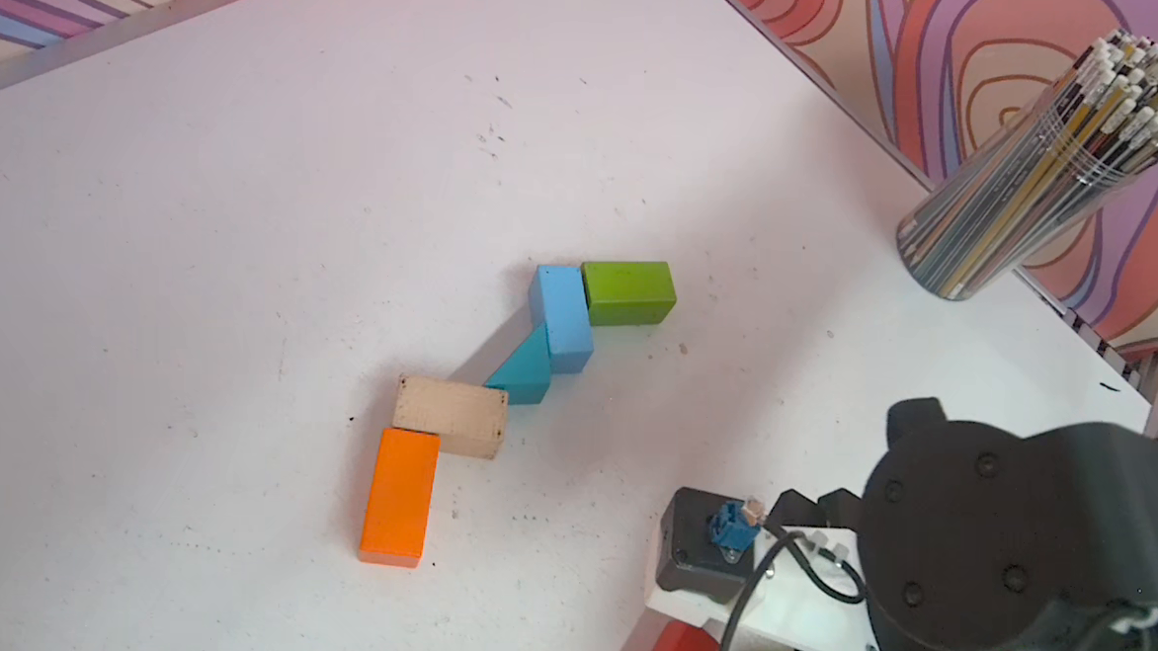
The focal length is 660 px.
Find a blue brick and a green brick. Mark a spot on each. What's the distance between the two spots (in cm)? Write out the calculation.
Blue brick: at (557, 297), depth: about 40.4 cm
Green brick: at (629, 289), depth: about 42.2 cm
Gap across the image: about 4.6 cm
Depth gap = 42.2 - 40.4 = 1.8 cm
Straight-line distance = sqrt(gap across the image^2 + depth gap^2) = sqrt(4.6^2 + 1.8^2) = 4.9 cm
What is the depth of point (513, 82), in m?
0.505
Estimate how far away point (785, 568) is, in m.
0.254
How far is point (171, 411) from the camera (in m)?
0.340
